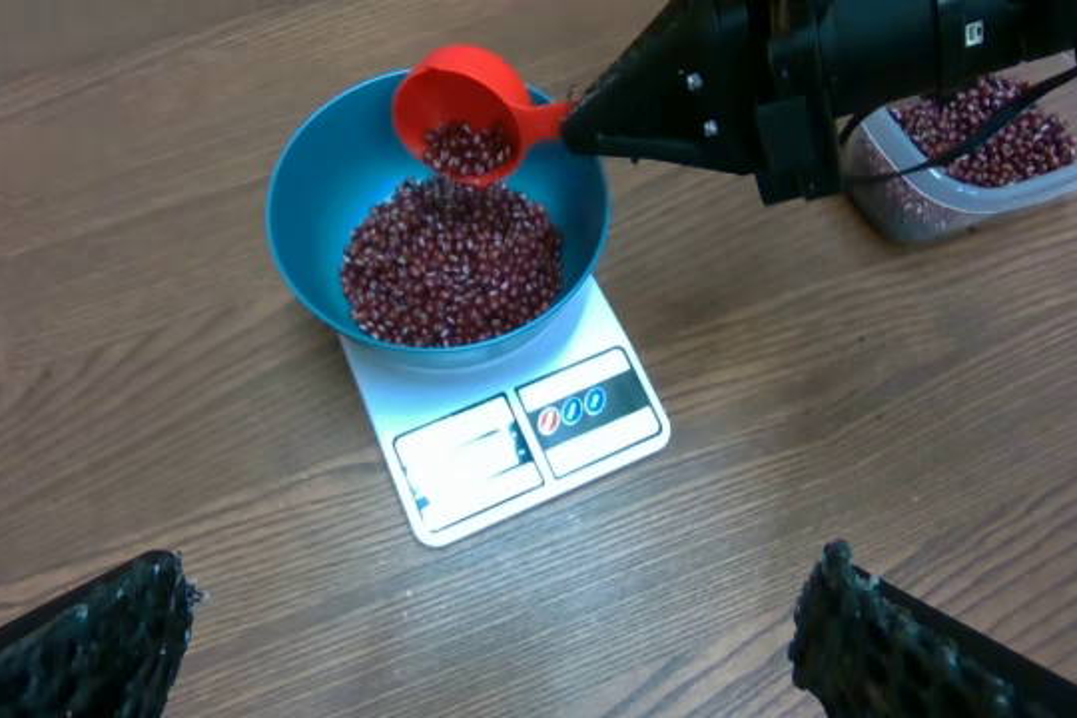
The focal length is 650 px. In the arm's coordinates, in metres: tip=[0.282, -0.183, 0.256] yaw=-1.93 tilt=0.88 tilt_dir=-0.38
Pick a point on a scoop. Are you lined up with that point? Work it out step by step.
Scoop: at (465, 88)
Spot straight below the gripper: (490, 634)
Error right in the image ≈ -0.014 m
Error up in the image ≈ 0.214 m
Image right, in the arm's axes = (cos(yaw), sin(yaw)) = (cos(-1.93), sin(-1.93)) = (-0.352, -0.936)
Image up, in the arm's axes = (-sin(yaw), cos(yaw)) = (0.936, -0.352)
Move = error right × image right + error up × image up = -0.014 × (-0.352, -0.936) + 0.214 × (0.936, -0.352) = (0.205, -0.062) m
Target = tip + move = (0.282, -0.183) + (0.205, -0.062) = (0.487, -0.245) m
Distance to move = √(0.205² + (-0.062)²) = 0.214 m
Lined up (within 0.02 m)? 0.214 ≥ 0.02, so no
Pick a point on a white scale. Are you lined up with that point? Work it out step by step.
White scale: at (505, 429)
Spot straight below the gripper: (490, 634)
Error right in the image ≈ 0.007 m
Error up in the image ≈ 0.104 m
Image right, in the arm's axes = (cos(yaw), sin(yaw)) = (cos(-1.93), sin(-1.93)) = (-0.352, -0.936)
Image up, in the arm's axes = (-sin(yaw), cos(yaw)) = (0.936, -0.352)
Move = error right × image right + error up × image up = 0.007 × (-0.352, -0.936) + 0.104 × (0.936, -0.352) = (0.095, -0.043) m
Target = tip + move = (0.282, -0.183) + (0.095, -0.043) = (0.377, -0.226) m
Distance to move = √(0.095² + (-0.043)²) = 0.104 m
Lined up (within 0.02 m)? 0.104 ≥ 0.02, so no
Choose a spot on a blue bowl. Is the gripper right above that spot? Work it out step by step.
Blue bowl: at (346, 166)
Spot straight below the gripper: (490, 634)
Error right in the image ≈ -0.083 m
Error up in the image ≈ 0.239 m
Image right, in the arm's axes = (cos(yaw), sin(yaw)) = (cos(-1.93), sin(-1.93)) = (-0.352, -0.936)
Image up, in the arm's axes = (-sin(yaw), cos(yaw)) = (0.936, -0.352)
Move = error right × image right + error up × image up = -0.083 × (-0.352, -0.936) + 0.239 × (0.936, -0.352) = (0.253, -0.006) m
Target = tip + move = (0.282, -0.183) + (0.253, -0.006) = (0.535, -0.189) m
Distance to move = √(0.253² + (-0.006)²) = 0.253 m
Lined up (within 0.02 m)? 0.253 ≥ 0.02, so no
